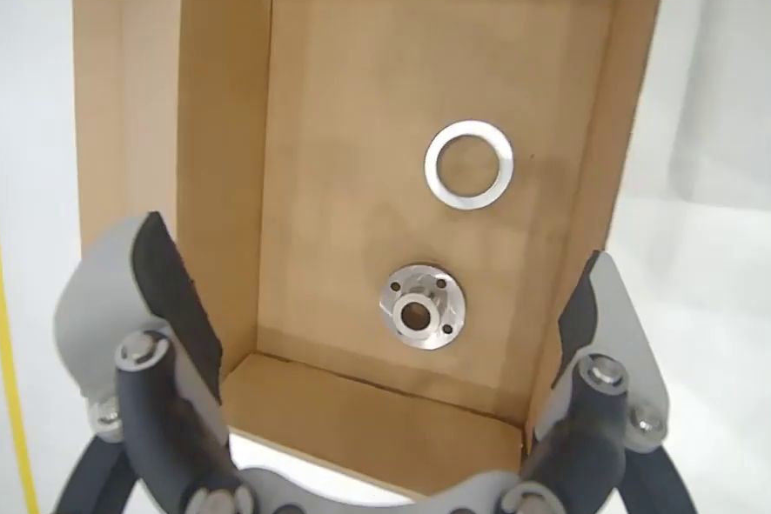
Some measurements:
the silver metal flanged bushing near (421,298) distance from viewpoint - 0.25 meters.
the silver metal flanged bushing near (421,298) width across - 0.06 meters.
